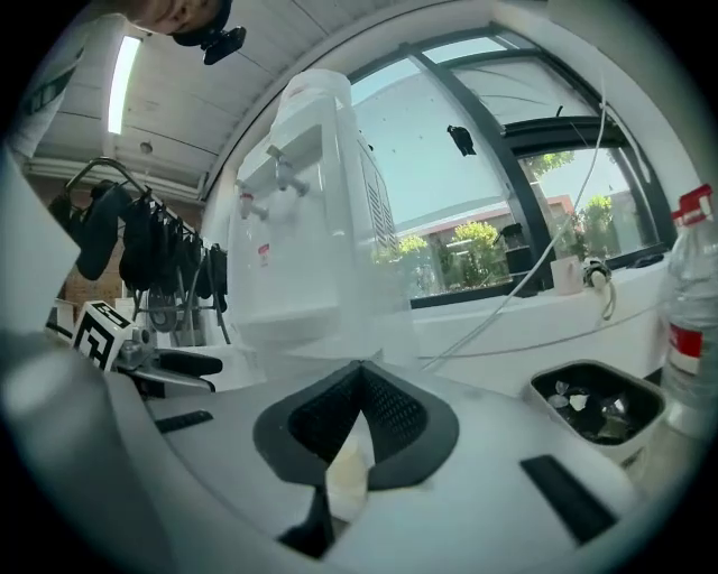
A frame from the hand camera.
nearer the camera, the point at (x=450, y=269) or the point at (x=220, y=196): point at (x=450, y=269)
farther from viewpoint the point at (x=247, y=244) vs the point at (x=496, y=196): point at (x=496, y=196)
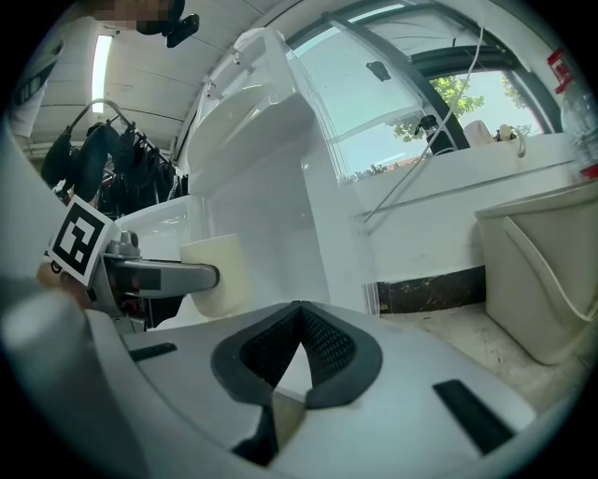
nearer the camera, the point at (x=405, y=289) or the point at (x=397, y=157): point at (x=405, y=289)
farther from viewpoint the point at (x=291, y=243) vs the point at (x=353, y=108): point at (x=353, y=108)
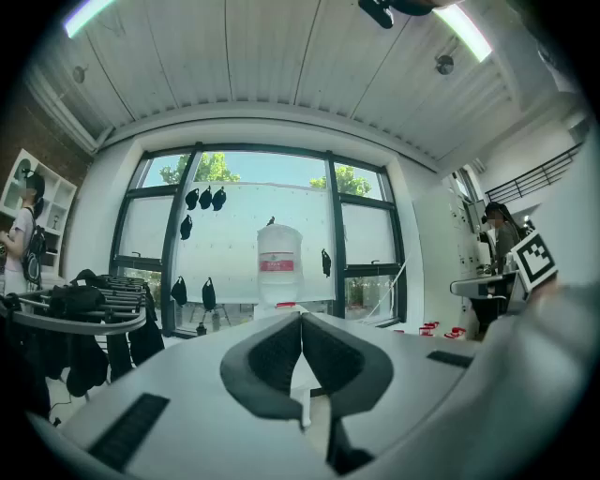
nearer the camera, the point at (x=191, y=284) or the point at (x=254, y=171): point at (x=191, y=284)
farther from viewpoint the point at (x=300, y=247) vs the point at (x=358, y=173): point at (x=358, y=173)
